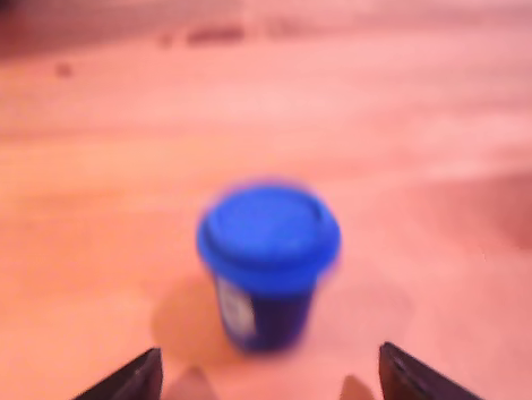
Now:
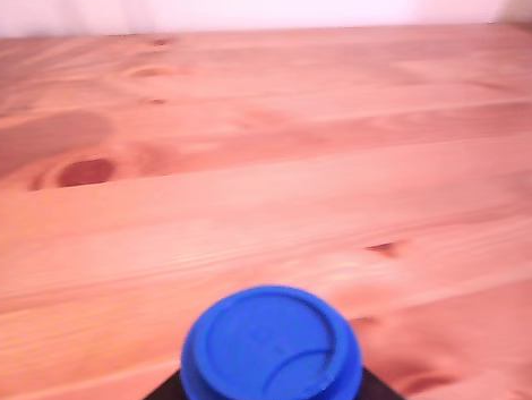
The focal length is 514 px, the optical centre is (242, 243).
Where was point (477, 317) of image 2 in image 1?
out of view
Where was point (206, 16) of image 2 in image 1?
out of view
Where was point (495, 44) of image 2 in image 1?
out of view
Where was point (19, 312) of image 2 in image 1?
[146, 138]
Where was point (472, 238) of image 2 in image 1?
out of view
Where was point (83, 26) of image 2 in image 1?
out of view
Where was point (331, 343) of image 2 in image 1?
on the gripper
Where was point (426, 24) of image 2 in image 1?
out of view
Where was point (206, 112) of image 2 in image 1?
out of view
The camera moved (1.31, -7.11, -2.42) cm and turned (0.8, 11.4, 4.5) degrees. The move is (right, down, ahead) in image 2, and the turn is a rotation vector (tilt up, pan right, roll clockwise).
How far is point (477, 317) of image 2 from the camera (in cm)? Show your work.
Match in image 1: out of view, so can't triangulate
Depth ≈ 26.7 cm
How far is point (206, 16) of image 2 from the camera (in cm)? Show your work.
Match in image 1: out of view, so can't triangulate
Depth ≈ 49.7 cm
